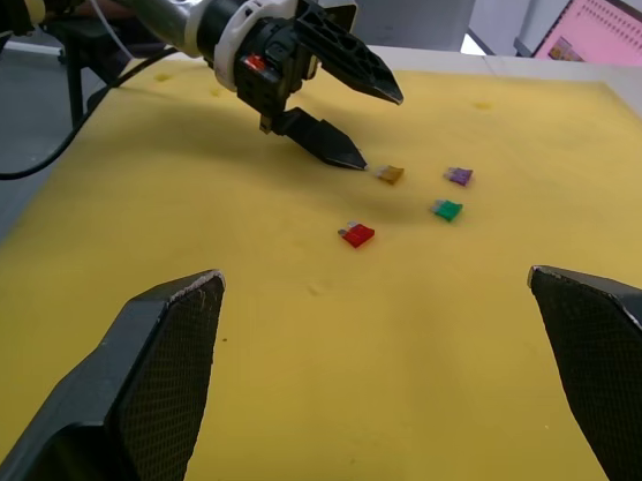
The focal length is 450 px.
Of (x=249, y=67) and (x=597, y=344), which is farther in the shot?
(x=249, y=67)

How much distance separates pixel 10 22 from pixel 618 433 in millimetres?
359

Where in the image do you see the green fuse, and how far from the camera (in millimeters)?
(448,210), 301 millimeters

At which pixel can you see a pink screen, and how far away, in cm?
[609,34], 93.8 cm

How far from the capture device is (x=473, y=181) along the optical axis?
1.097 ft

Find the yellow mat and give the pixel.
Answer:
(453,348)

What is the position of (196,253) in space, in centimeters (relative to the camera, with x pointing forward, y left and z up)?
(26.1, 7.0, -0.8)

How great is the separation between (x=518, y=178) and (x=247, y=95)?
20.9cm

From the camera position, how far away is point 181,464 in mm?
76

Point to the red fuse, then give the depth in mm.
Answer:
(359, 235), 274 mm

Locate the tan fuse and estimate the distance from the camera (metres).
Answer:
(392,174), 0.326 metres

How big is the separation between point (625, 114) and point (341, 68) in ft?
1.15

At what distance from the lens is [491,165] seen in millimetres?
352

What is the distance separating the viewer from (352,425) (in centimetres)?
19.2

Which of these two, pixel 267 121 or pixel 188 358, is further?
pixel 267 121

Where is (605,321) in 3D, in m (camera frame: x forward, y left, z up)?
(0.074, -0.048, -0.014)

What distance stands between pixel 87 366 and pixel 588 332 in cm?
8.2

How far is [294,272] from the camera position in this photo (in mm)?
255

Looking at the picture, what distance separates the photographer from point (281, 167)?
12.92 inches

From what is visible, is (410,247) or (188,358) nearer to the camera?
(188,358)

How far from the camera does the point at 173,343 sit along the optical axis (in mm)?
74

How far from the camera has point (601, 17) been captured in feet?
3.16

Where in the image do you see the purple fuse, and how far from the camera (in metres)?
[460, 177], 0.330 metres
